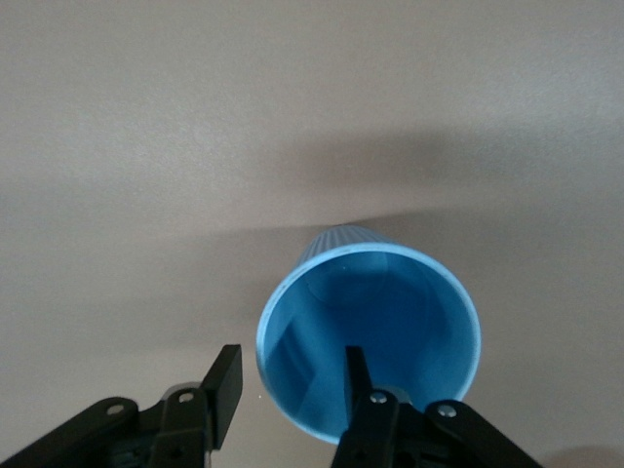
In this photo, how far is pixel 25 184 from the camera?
0.226 metres

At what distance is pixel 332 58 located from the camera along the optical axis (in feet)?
0.696

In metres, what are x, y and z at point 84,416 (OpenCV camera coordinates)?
(-0.066, 0.051, 0.107)

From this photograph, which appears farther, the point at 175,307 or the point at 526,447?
the point at 526,447

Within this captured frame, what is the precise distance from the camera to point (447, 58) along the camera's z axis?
0.698 ft

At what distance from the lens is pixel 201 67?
0.212m

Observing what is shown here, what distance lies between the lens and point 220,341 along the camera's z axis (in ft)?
0.816

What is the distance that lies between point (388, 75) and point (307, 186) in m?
0.078

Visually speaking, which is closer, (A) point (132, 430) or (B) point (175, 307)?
(A) point (132, 430)

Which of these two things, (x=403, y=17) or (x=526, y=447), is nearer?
(x=403, y=17)

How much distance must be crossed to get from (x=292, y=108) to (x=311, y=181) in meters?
0.043

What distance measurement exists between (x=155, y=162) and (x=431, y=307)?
17.5 centimetres

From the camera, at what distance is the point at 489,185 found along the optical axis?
0.228m

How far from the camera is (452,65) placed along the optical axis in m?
0.213

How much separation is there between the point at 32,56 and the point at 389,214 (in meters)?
0.223

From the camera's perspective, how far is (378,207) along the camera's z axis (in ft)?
0.757

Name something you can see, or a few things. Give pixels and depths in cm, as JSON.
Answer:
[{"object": "cup", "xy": [390, 312], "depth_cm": 21.7}]

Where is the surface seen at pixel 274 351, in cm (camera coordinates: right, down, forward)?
(-1.6, 4.4, 14.8)
